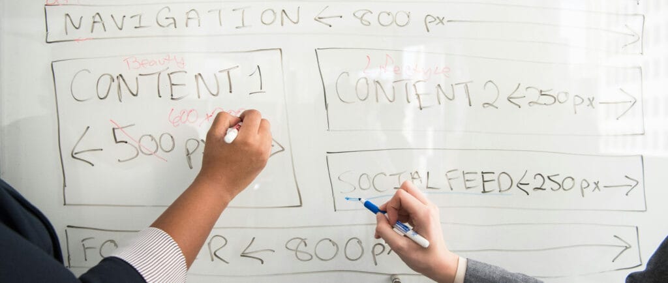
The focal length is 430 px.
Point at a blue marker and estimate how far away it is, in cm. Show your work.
Position in the image: (396, 225)
Opposite edges: (346, 197), (428, 246)
Size in pixels = √((428 - 346)² + (246 - 197)²) = 96 px
Actual size ≈ 13.0 cm
Depth = focal length · actual size / size in pixels = 430 · 13.0 / 96 = 58.2 cm
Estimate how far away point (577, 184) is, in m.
0.68
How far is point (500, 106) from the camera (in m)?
0.67
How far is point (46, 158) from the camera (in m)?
0.66
